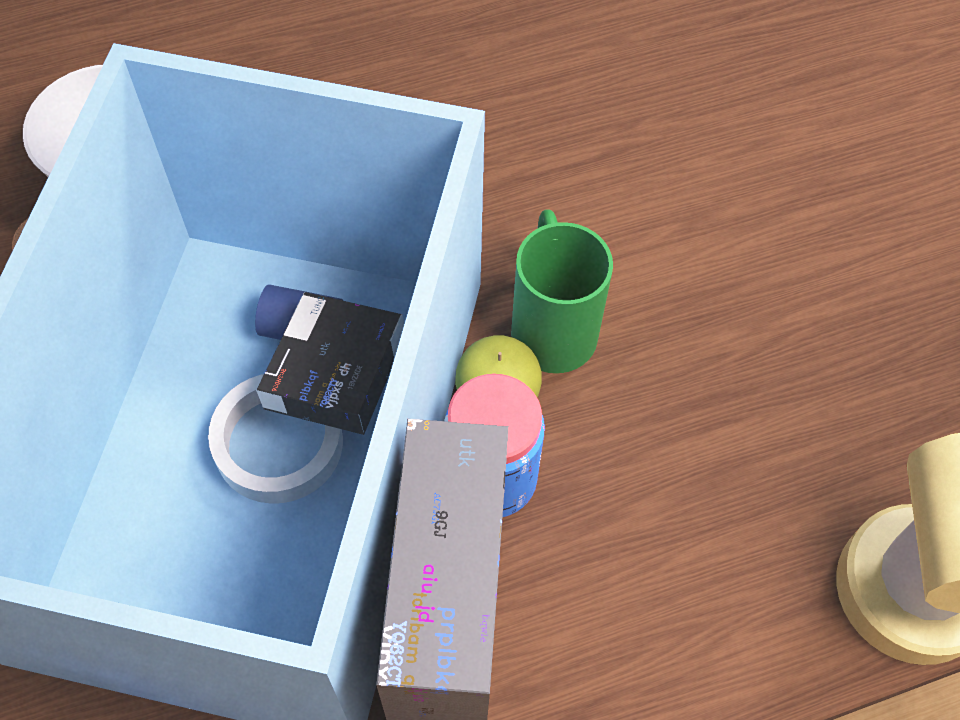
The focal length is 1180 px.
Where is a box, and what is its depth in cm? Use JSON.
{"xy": [444, 573], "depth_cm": 63.7}
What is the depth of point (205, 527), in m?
0.874
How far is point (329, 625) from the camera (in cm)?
62.2
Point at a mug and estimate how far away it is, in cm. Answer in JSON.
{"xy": [560, 276], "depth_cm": 93.8}
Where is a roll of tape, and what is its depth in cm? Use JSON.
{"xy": [265, 485], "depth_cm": 86.4}
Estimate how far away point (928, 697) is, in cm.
165.4
